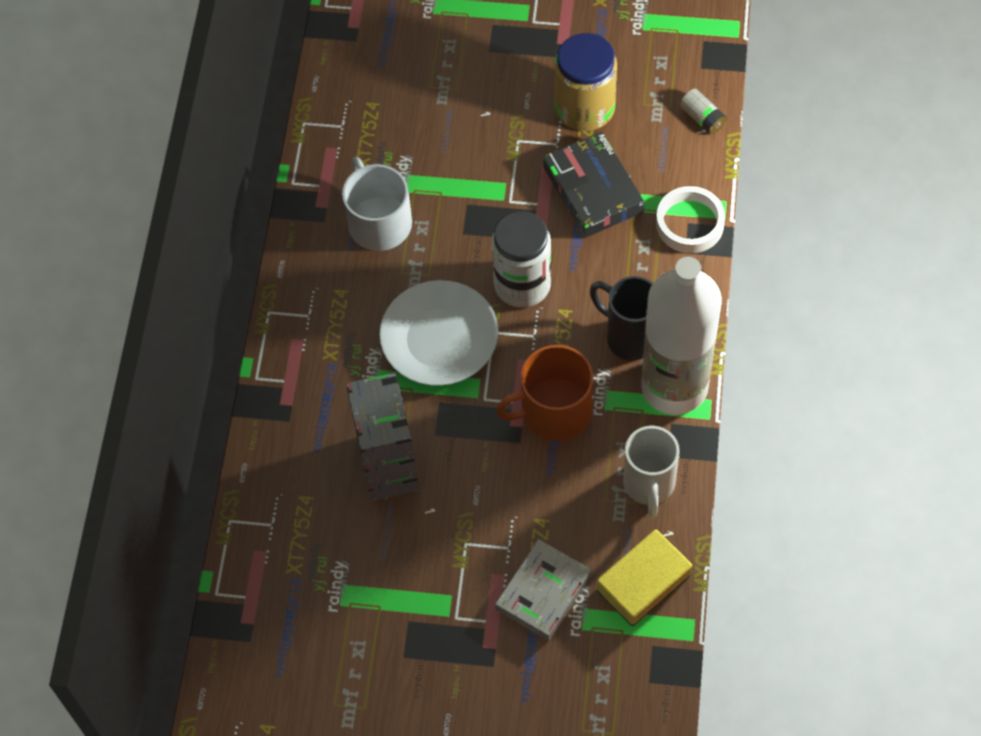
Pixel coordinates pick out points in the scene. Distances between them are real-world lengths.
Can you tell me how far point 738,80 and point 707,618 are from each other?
896 millimetres

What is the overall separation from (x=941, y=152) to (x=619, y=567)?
1450mm

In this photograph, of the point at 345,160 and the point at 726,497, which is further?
the point at 726,497

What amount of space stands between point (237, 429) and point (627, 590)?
0.559 metres

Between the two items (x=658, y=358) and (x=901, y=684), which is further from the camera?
(x=901, y=684)

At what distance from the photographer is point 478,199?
9.286ft

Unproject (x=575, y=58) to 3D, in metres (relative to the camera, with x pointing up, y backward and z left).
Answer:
(0.419, -2.779, -0.115)

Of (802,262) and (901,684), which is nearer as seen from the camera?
(901,684)

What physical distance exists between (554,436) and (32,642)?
1.110 metres

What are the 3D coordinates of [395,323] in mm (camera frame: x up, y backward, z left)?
(59, -2731, 127)

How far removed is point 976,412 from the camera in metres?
3.441

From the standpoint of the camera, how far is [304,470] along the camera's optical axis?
265.4 centimetres

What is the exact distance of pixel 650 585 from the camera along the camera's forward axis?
8.302ft

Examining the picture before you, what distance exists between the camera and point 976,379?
3468 mm

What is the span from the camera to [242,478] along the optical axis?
2651 mm

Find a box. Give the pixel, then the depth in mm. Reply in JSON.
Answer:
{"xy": [593, 184], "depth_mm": 2799}

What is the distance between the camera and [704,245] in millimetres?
2772

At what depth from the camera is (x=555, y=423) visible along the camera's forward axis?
2613 millimetres
